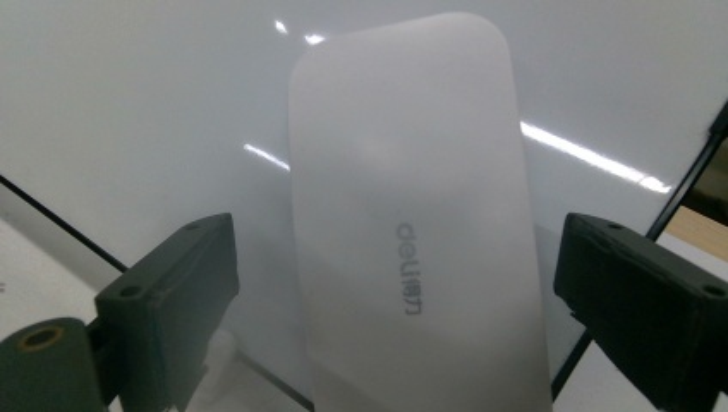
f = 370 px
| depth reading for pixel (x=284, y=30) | 13.4 cm |
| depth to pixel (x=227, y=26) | 13.8 cm |
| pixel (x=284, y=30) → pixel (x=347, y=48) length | 3.4 cm |
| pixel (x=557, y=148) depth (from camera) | 11.0 cm |
